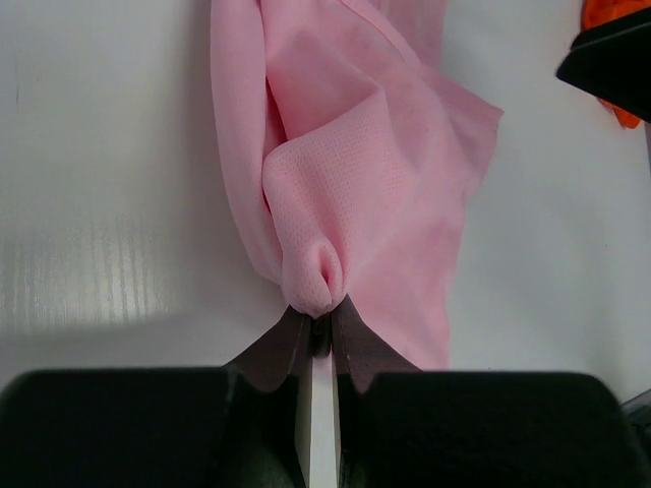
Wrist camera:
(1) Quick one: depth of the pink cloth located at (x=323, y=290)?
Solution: approximately 12.7 centimeters
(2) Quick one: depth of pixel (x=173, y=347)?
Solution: approximately 16.4 centimeters
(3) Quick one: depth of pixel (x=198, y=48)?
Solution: approximately 18.1 centimeters
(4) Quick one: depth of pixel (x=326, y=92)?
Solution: approximately 17.7 centimeters
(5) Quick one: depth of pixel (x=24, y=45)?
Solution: approximately 14.2 centimeters
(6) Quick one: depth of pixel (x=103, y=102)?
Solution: approximately 15.5 centimeters
